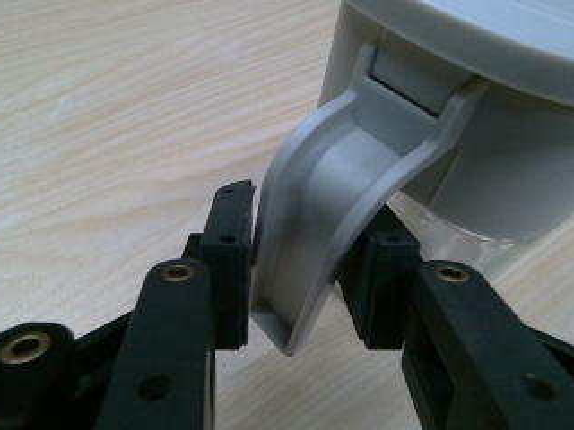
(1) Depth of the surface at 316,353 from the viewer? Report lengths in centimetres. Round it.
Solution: 14 cm
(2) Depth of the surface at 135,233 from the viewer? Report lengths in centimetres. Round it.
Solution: 16 cm
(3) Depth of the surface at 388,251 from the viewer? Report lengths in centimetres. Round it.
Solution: 8 cm
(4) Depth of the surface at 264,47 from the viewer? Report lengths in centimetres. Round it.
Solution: 26 cm
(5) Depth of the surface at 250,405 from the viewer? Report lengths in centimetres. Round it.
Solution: 13 cm
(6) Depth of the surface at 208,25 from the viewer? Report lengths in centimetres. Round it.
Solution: 27 cm
